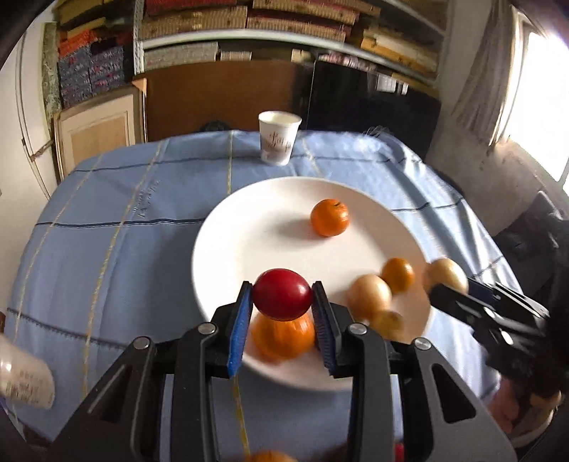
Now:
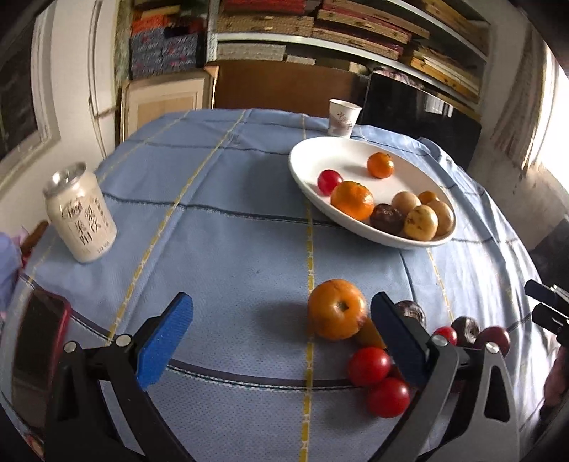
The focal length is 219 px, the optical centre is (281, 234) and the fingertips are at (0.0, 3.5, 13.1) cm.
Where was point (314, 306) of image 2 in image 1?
out of view
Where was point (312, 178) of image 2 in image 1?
[237, 262]
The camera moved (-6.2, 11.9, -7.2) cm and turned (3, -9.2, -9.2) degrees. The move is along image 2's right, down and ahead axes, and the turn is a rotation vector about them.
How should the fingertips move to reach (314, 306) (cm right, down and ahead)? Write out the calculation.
Same point in image 1: out of view, so can't triangulate
Depth by eye ≈ 14.2 cm
Right of the camera ≈ 2.3 cm
Down from the camera ≈ 4.9 cm
Offset = (right, down, depth) − fingertips = (2.3, 4.9, 14.2) − (0.0, 3.5, 13.1) = (2.3, 1.4, 1.1) cm
If I closed now, would that point be between the fingertips? maybe
